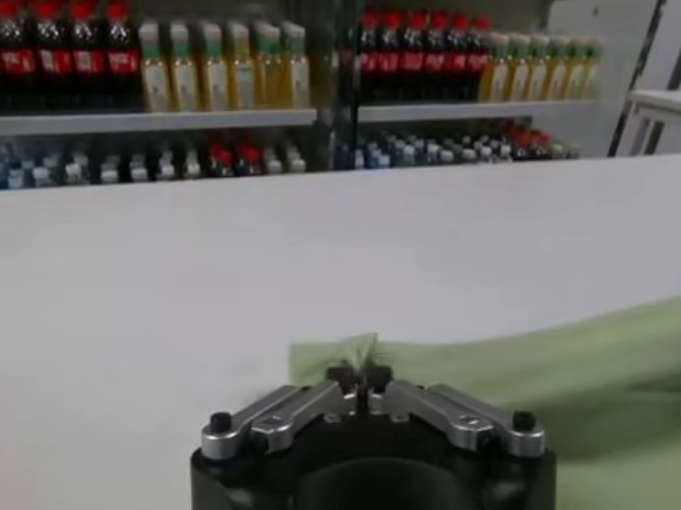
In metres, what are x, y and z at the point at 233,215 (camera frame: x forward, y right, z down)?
(0.462, -0.108, -0.040)

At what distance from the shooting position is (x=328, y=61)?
1.140m

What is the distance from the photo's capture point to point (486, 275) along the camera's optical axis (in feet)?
1.316

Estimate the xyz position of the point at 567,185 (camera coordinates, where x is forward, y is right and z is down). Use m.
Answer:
(0.599, 0.294, -0.090)

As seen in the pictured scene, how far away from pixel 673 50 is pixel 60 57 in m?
2.636

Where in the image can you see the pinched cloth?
(336, 354)

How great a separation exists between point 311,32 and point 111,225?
0.956 metres

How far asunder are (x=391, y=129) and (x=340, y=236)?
48.85 inches

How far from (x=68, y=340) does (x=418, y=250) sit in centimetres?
29.2

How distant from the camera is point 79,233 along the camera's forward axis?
41.2 centimetres

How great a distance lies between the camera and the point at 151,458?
0.226m

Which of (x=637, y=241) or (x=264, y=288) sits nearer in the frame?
(x=264, y=288)

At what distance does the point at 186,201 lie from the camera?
1.571 ft

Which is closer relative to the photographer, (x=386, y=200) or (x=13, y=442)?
(x=13, y=442)

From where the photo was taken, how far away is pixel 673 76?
2344mm

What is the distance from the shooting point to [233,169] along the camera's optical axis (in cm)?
126.9

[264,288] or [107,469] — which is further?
[264,288]

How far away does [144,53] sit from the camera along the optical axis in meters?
1.078
